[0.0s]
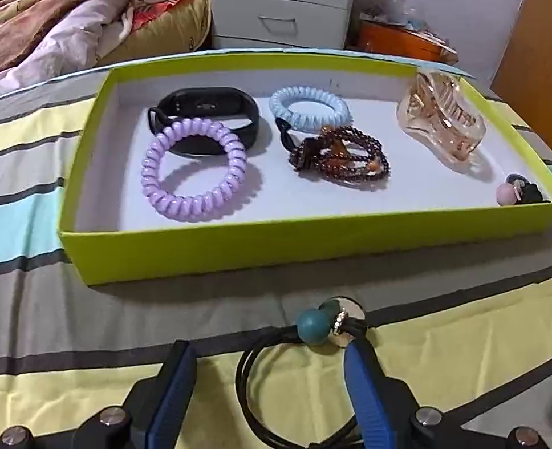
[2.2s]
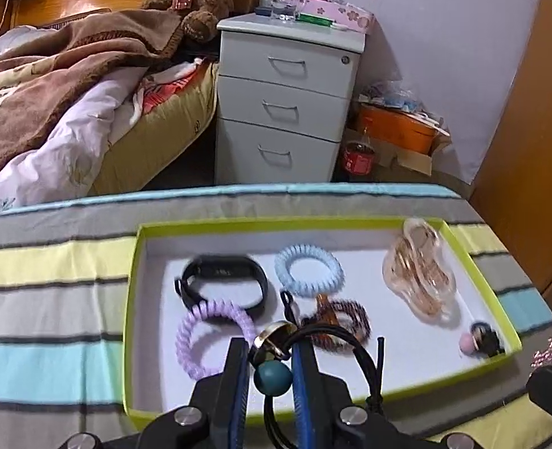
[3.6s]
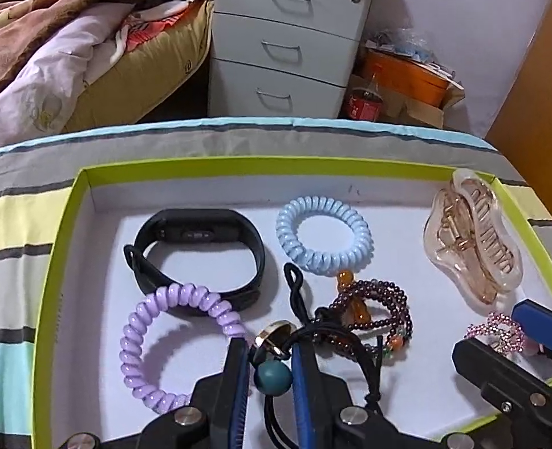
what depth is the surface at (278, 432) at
11.7 cm
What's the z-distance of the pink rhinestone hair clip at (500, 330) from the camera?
14.8 cm
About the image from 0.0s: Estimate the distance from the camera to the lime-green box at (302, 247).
14.1 cm
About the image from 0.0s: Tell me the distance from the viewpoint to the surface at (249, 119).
21.6 cm
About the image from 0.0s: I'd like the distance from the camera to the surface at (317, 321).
12.2 cm
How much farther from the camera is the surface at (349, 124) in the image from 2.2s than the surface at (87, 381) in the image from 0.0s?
104.9 cm
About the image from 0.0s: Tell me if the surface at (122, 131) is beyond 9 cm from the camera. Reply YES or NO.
YES
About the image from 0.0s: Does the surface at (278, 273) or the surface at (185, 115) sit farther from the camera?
the surface at (185, 115)
